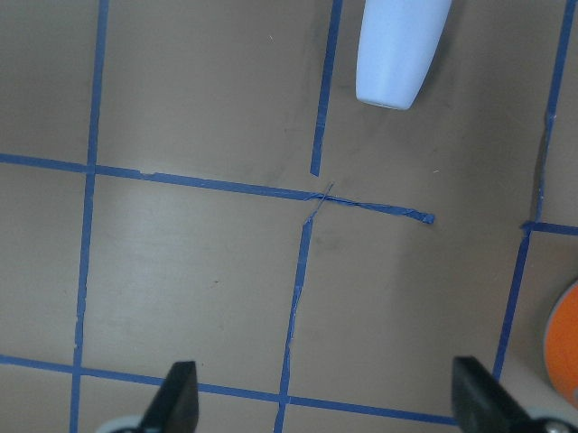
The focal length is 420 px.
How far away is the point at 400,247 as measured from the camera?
46.4 centimetres

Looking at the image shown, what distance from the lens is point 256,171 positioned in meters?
0.459

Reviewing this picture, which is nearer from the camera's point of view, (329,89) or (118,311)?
(329,89)

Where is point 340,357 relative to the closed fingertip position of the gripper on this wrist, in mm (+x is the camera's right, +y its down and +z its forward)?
(45, 105, 323)

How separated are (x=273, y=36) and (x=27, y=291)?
402mm

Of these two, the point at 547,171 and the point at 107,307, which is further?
the point at 107,307

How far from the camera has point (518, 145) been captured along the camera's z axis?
1.462 feet

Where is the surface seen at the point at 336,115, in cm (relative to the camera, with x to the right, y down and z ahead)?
(4.9, -10.8, 44.9)

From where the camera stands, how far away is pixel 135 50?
17.50 inches

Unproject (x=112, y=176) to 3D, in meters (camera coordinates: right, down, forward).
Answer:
(-0.197, -0.045, 0.465)

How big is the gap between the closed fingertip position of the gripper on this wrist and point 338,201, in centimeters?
31.1

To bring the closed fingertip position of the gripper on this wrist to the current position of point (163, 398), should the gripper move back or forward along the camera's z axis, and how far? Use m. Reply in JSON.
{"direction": "back", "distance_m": 0.040}

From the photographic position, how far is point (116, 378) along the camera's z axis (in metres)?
0.496

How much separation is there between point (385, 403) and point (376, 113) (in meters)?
0.332

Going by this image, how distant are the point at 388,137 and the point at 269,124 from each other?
0.422 feet

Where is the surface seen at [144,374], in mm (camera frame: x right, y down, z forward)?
(-172, 187, 495)

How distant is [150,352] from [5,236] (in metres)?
0.212

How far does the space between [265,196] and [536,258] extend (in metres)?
0.306

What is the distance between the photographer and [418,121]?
0.447 meters

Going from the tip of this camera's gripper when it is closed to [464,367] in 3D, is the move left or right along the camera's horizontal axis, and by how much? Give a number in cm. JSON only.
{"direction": "right", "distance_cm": 4.4}

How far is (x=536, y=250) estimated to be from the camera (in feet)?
1.508

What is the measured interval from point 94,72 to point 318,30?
243mm

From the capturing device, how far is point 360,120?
1.471 ft

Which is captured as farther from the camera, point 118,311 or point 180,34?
point 118,311

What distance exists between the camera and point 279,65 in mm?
443
